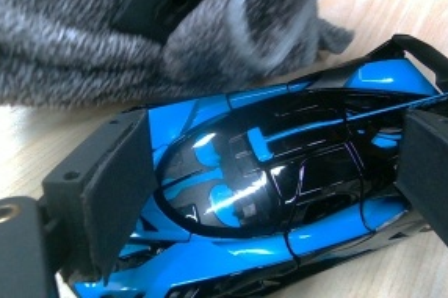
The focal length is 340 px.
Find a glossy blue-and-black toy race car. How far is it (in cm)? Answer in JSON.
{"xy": [278, 201], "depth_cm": 9.8}
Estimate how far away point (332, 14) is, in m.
0.21
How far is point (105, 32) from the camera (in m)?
0.12
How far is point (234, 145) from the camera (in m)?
0.11
